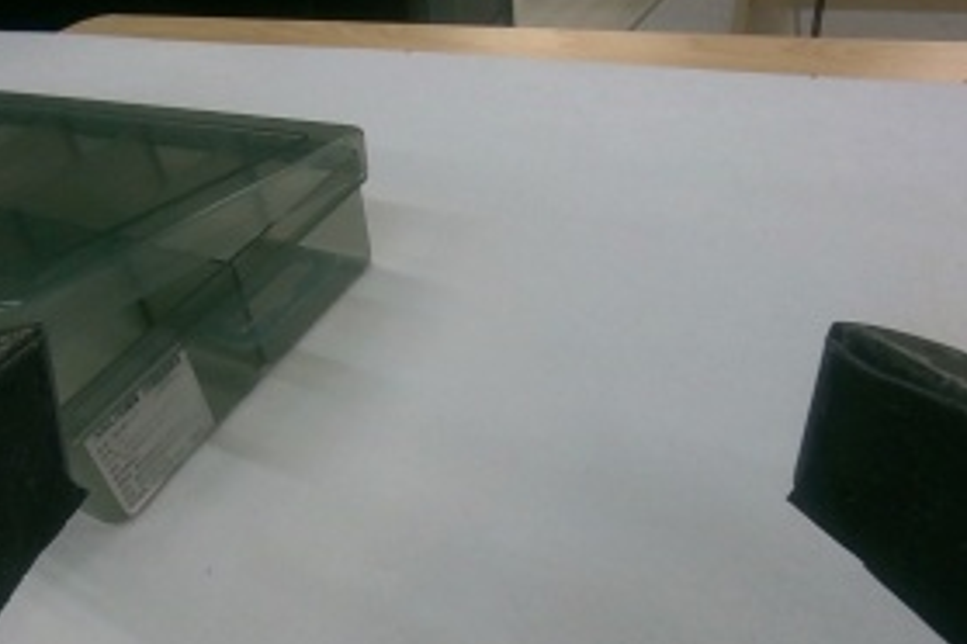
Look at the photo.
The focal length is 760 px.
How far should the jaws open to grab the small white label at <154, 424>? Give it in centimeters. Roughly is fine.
About 3cm

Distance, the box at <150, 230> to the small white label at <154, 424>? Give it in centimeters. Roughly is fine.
About 5cm

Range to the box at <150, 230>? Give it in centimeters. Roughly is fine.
About 19cm

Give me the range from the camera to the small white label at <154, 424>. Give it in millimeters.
About 189mm

